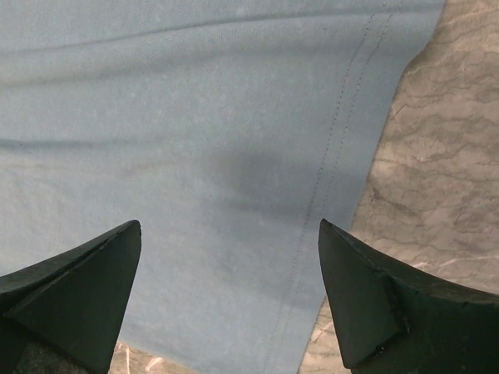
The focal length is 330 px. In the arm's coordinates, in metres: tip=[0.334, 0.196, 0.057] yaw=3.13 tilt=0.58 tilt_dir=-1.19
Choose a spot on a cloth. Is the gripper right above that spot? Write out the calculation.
Cloth: at (213, 117)
Spot straight below the gripper: (249, 195)
Gap right in the picture ≈ -0.021 m
Gap up in the picture ≈ 0.044 m
Picture right, in the arm's axes = (cos(yaw), sin(yaw)) = (cos(3.13), sin(3.13)) = (-1.000, 0.012)
Picture up, in the arm's axes = (-sin(yaw), cos(yaw)) = (-0.012, -1.000)
Move = gap right × picture right + gap up × picture up = -0.021 × (-1.000, 0.012) + 0.044 × (-0.012, -1.000) = (0.020, -0.044) m
Target = tip + move = (0.334, 0.196) + (0.020, -0.044) = (0.354, 0.152) m
Distance to move = √(0.020² + (-0.044)²) = 0.048 m
Lined up (within 0.02 m)? 0.048 ≥ 0.02, so no
